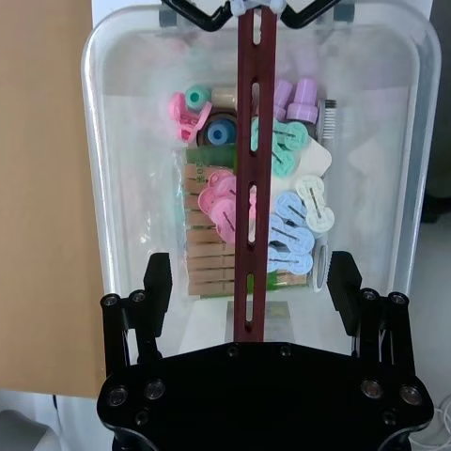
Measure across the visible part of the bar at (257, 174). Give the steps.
Real size ≈ 1.8 cm
Edges: (235, 174), (270, 175)
Size in pixels = sqrt((270 - 235)^2 + (175 - 174)^2) = 35 px
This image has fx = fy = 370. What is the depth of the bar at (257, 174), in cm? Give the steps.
Depth = focal length * real size / size in pixels = 370 * 1.8 / 35 = 19.0 cm
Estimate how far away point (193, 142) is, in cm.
35.9
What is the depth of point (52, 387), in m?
0.51
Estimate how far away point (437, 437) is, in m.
1.12
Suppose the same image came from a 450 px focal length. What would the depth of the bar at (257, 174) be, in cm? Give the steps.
Depth = focal length * real size / size in pixels = 450 * 1.8 / 35 = 23.1 cm
